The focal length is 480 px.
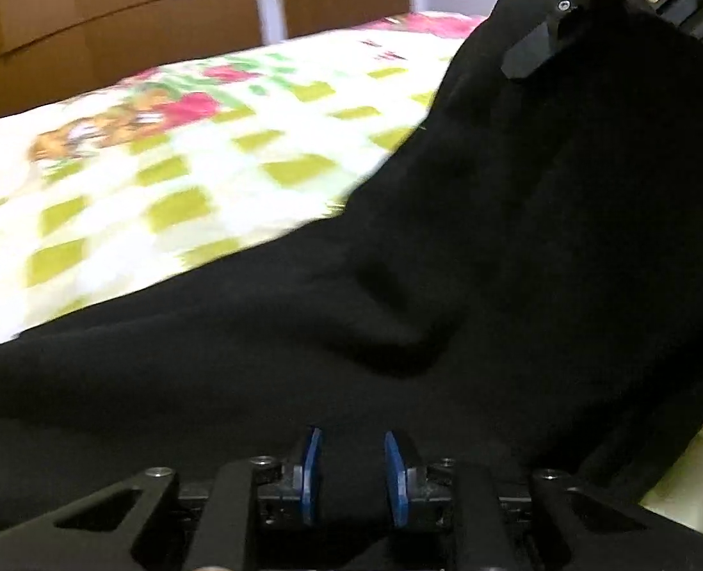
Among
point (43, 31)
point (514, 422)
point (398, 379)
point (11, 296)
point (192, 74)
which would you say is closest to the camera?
point (514, 422)

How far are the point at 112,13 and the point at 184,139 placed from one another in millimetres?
1810

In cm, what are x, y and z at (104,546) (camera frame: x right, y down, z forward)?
(-3.9, 3.9, 5.9)

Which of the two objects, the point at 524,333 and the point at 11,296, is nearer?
the point at 524,333

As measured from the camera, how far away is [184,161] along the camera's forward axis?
0.456 m

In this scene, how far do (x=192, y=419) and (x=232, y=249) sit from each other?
15.8 cm

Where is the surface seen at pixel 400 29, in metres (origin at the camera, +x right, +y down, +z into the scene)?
(0.131, -0.704, 1.179)

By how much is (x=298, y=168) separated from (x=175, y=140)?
0.210 meters

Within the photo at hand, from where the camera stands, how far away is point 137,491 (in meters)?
0.081

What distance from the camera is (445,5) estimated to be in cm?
266.6

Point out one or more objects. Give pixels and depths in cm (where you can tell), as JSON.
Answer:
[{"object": "checked bedspread", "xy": [104, 184], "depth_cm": 44.6}, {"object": "black pants", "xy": [412, 293]}]

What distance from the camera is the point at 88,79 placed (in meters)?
1.807

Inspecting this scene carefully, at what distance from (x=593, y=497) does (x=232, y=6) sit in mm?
2408

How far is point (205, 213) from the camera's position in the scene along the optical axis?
35.3 cm

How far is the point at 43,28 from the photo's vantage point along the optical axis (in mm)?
1574

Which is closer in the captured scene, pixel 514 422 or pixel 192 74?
pixel 514 422

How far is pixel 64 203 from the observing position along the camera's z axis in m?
0.425

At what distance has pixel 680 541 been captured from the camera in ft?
0.185
